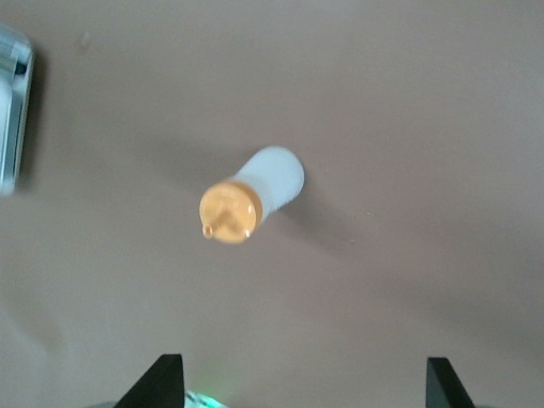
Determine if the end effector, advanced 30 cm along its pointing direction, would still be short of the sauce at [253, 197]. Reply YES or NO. NO
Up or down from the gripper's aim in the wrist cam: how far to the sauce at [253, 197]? 5.2 cm up
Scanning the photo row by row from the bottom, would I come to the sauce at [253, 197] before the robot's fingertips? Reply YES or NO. NO
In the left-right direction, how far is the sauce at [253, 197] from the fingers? 5.9 cm left
